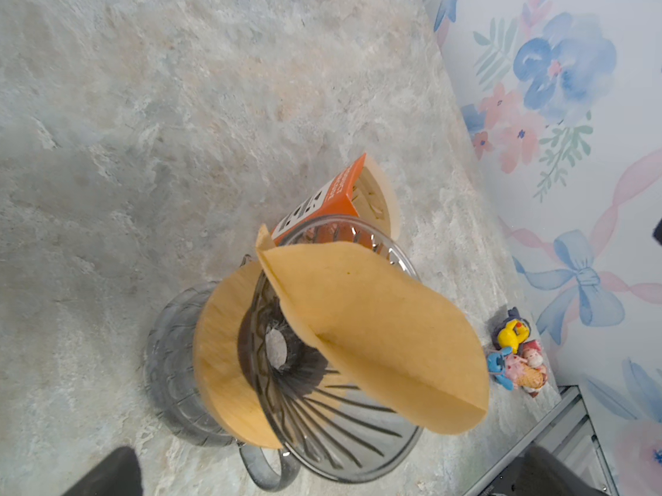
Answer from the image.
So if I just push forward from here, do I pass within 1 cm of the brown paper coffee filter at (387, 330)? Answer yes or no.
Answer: no
